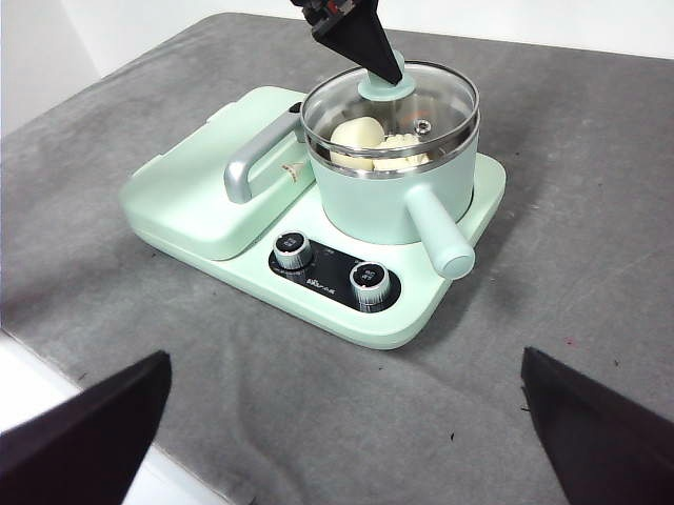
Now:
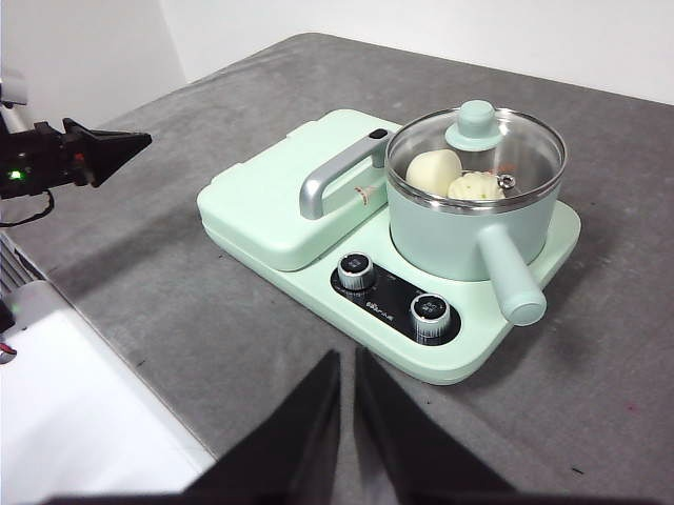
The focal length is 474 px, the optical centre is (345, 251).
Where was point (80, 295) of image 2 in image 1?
[9, 316]
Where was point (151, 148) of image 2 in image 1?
[66, 152]
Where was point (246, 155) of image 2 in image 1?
[169, 146]
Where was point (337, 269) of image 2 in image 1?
[273, 251]
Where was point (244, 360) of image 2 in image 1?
[191, 356]
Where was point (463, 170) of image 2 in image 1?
[386, 135]
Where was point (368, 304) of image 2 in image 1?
[308, 281]
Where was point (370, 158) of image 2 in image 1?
[293, 133]
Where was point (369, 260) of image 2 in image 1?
[304, 237]
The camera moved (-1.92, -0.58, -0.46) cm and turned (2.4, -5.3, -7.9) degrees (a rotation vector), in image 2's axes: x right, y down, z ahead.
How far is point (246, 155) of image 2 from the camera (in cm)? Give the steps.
In image 1: (169, 146)
Lens distortion: small
Without the rotation = (169, 146) rotated by (-2.4, 5.3, 7.9) degrees = (233, 150)
Shift in x = 233 - 246 = -13 px
Pixels from centre = 233 - 345 = -112 px
Depth = (focal length · move right - pixels from centre · move ahead) / shift = (474 · (-1.92) - (-112) · (-0.46)) / (-13) = (-910.08 - 51.52) / (-13) = -961.6 / (-13) = 74.0 cm
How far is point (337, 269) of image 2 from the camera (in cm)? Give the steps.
In image 1: (273, 251)
Lens distortion: small
Without the rotation = (273, 251) rotated by (-2.4, 5.3, 7.9) degrees = (317, 264)
Shift in x = 317 - 337 = -20 px
Pixels from centre = 317 - 345 = -28 px
Depth = (focal length · move right - pixels from centre · move ahead) / shift = (474 · (-1.92) - (-28) · (-0.46)) / (-20) = (-910.08 - 12.88) / (-20) = -922.96 / (-20) = 46.1 cm
